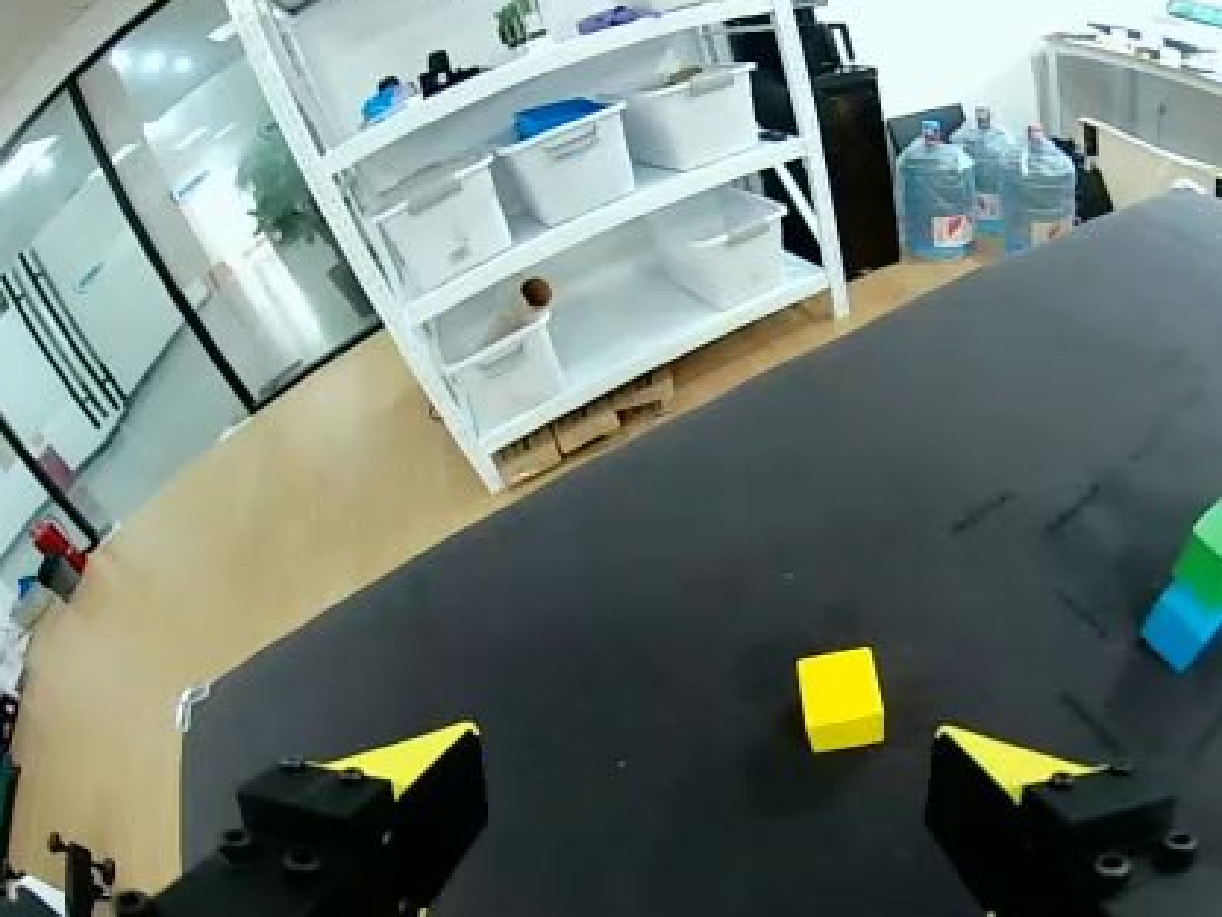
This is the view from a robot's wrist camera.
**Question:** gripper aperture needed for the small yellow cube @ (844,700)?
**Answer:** Somewhere near 3.0 centimetres.

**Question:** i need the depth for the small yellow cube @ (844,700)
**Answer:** That's 21.9 centimetres.

